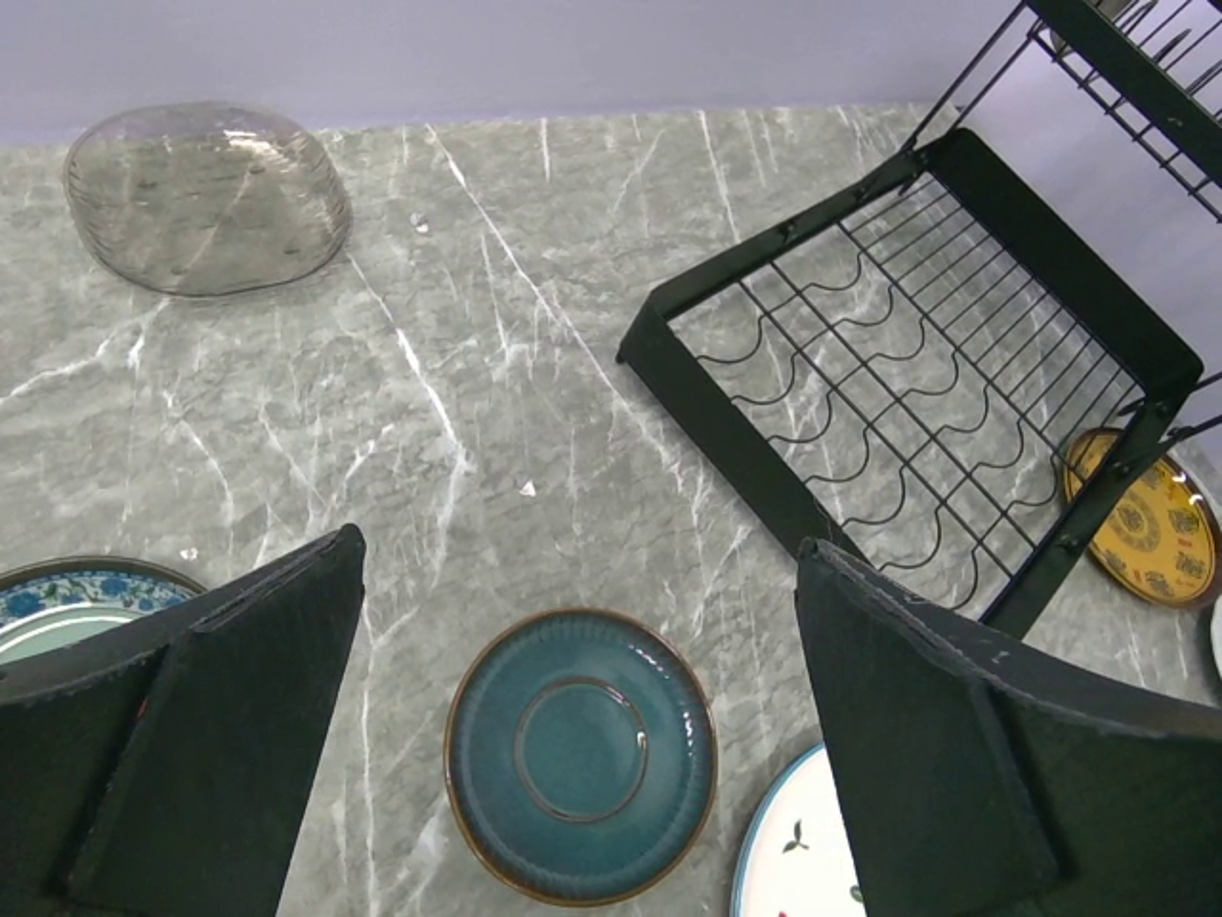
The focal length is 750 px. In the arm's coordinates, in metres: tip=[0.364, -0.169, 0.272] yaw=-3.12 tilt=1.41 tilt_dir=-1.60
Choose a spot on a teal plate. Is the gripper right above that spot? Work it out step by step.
Teal plate: at (58, 602)
Spot straight below the gripper: (433, 745)
Gap right in the picture ≈ -0.174 m
Gap up in the picture ≈ 0.048 m
Picture right, in the arm's axes = (cos(yaw), sin(yaw)) = (cos(-3.12), sin(-3.12)) = (-1.000, -0.022)
Picture up, in the arm's axes = (-sin(yaw), cos(yaw)) = (0.022, -1.000)
Move = gap right · picture right + gap up · picture up = -0.174 · (-1.000, -0.022) + 0.048 · (0.022, -1.000) = (0.175, -0.044) m
Goal = tip + move = (0.364, -0.169) + (0.175, -0.044) = (0.539, -0.213) m
Distance to move = √(0.175² + (-0.044)²) = 0.180 m
Lined up (within 0.02 m)? 0.180 ≥ 0.02, so no
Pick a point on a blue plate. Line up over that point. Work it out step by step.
Blue plate: at (579, 730)
Spot straight below the gripper: (433, 745)
Gap right in the picture ≈ 0.072 m
Gap up in the picture ≈ 0.012 m
Picture right, in the arm's axes = (cos(yaw), sin(yaw)) = (cos(-3.12), sin(-3.12)) = (-1.000, -0.022)
Picture up, in the arm's axes = (-sin(yaw), cos(yaw)) = (0.022, -1.000)
Move = gap right · picture right + gap up · picture up = 0.072 · (-1.000, -0.022) + 0.012 · (0.022, -1.000) = (-0.072, -0.014) m
Goal = tip + move = (0.364, -0.169) + (-0.072, -0.014) = (0.292, -0.183) m
Distance to move = √((-0.072)² + (-0.014)²) = 0.073 m
Already lined up (within 0.02 m)? 0.073 ≥ 0.02, so no
